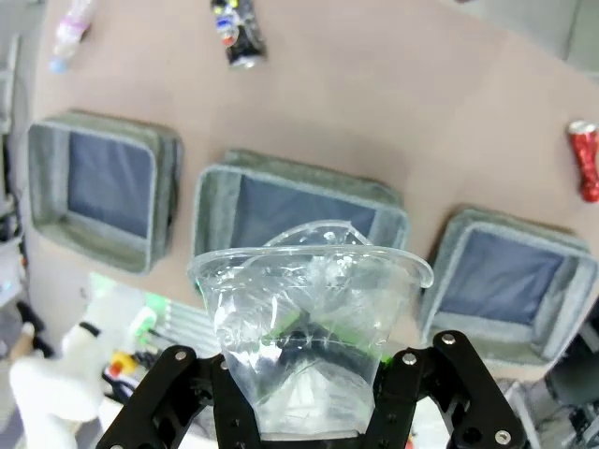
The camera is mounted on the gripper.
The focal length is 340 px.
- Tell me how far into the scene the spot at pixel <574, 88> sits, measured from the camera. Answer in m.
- approximately 0.373 meters
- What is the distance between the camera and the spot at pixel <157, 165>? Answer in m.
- approximately 0.436 meters
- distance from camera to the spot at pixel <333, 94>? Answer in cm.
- approximately 44.7 centimeters
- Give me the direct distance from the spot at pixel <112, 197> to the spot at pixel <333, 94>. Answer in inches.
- approximately 16.3 inches
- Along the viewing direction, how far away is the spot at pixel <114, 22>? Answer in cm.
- approximately 43.6 centimeters
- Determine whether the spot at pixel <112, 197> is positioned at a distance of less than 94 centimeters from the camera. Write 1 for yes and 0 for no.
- 1
